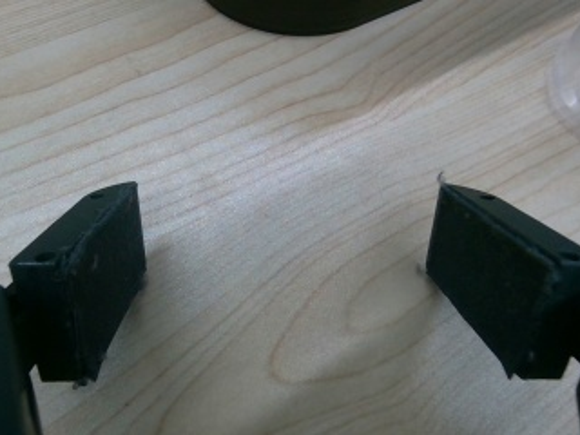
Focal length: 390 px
Question: Is it the spot at (82,107) or the spot at (521,332) that's farther from the camera?
Answer: The spot at (82,107).

Question: Range to the spot at (37,328)?
Answer: About 62 millimeters.

Question: depth of the spot at (222,214)
Answer: About 109 millimeters.

